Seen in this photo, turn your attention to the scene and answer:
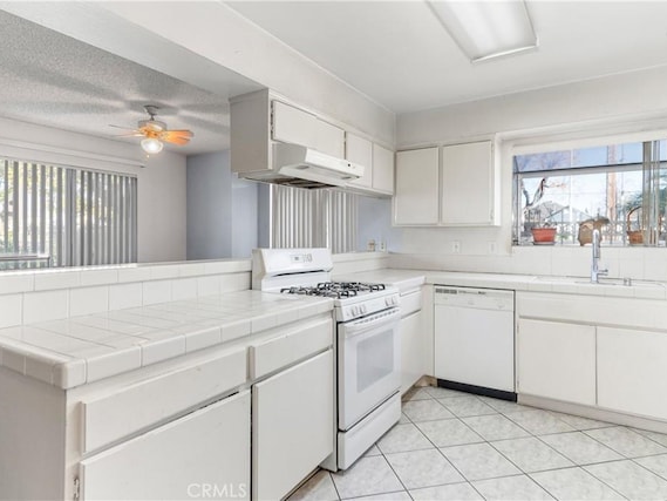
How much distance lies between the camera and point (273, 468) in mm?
1597

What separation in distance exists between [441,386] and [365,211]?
1843mm

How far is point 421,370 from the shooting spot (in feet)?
10.1

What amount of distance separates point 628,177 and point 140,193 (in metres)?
5.71

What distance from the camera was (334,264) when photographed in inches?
122

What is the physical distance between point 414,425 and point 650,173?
253 centimetres

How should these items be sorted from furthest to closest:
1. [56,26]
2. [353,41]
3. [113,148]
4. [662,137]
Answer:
1. [113,148]
2. [662,137]
3. [353,41]
4. [56,26]

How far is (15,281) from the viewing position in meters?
1.34

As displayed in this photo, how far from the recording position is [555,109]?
9.92ft

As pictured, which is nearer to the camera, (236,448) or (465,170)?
(236,448)

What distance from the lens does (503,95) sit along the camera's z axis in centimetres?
322

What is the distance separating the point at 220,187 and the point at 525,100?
4262 mm

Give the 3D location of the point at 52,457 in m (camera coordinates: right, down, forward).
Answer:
(-0.72, 0.53, 1.02)

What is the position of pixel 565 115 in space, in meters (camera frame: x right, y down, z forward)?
(1.76, -1.02, 2.99)

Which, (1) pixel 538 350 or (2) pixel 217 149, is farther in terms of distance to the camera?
(2) pixel 217 149

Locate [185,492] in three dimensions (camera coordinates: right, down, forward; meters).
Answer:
(-0.47, 0.76, 1.25)

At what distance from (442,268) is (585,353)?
1370 mm

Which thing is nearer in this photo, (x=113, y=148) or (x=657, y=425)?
(x=657, y=425)

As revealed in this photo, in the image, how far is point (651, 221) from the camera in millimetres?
2906

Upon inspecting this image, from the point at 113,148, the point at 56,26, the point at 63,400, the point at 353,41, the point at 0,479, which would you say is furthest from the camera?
the point at 113,148

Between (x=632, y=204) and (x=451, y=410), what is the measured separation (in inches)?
81.4

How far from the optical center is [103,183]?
5.29 meters

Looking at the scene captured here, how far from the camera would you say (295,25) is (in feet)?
7.19
